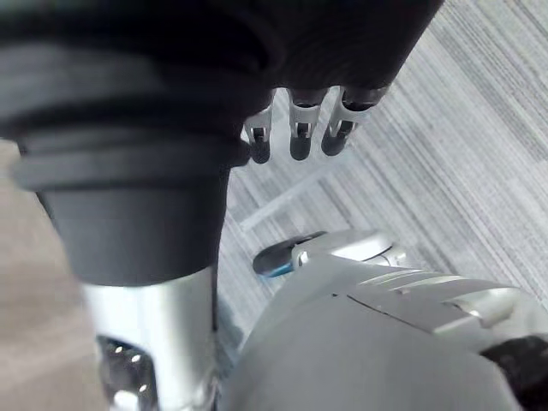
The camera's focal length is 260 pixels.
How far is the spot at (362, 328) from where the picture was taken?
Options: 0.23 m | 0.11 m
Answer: 0.11 m
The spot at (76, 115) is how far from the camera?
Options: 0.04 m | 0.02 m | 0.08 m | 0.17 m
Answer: 0.04 m
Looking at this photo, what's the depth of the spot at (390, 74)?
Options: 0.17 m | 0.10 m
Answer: 0.10 m
